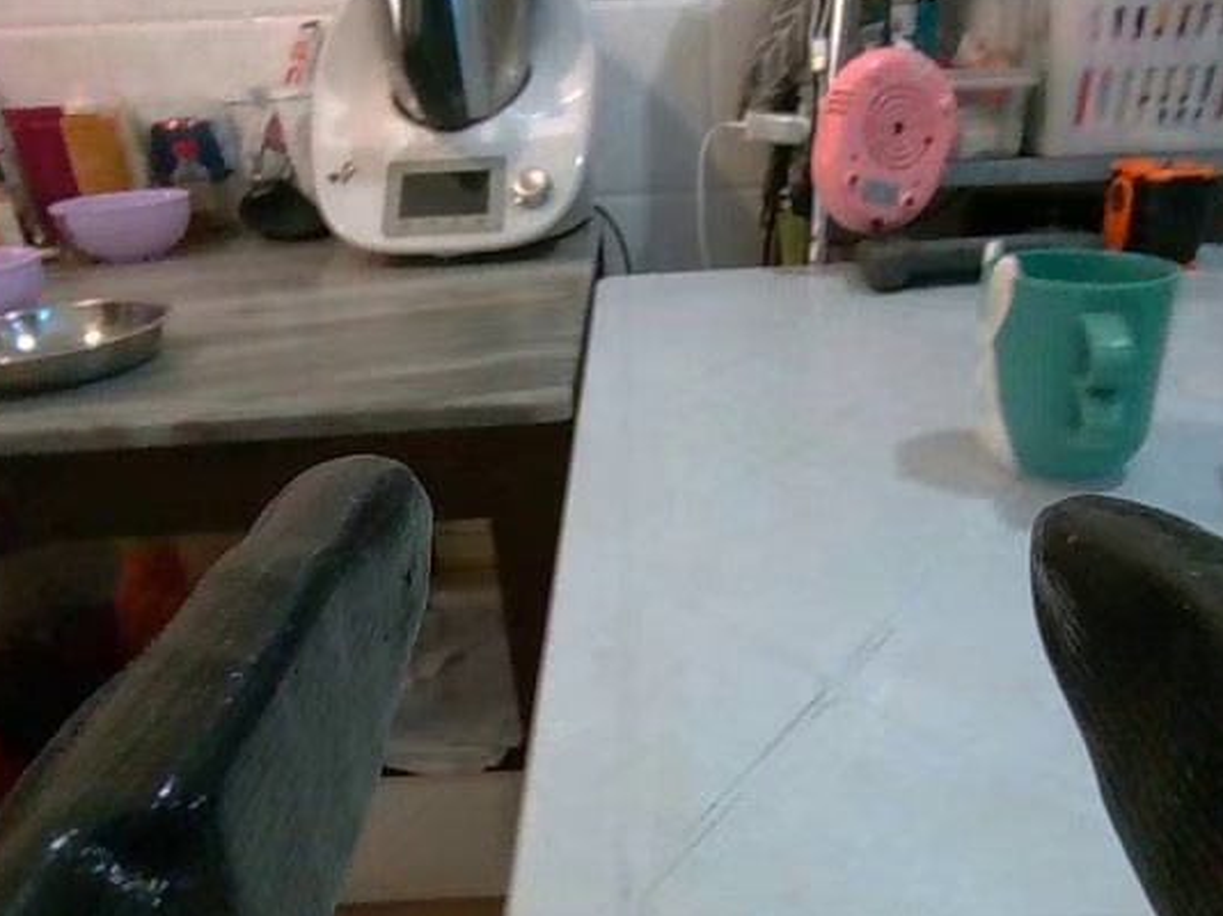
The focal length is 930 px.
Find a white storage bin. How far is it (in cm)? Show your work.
Location: (992, 97)
Endpoints: (992, 69), (992, 154)
Apparent size = 154 - 69 = 85 px
Real size ≈ 7.5 cm
Depth = focal length × real size / apparent size = 930 × 7.5 / 85 = 82.1 cm
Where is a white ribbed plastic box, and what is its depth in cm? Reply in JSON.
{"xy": [1176, 17], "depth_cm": 80.6}
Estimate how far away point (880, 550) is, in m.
0.379
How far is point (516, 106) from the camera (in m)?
0.948
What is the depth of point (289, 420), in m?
0.569
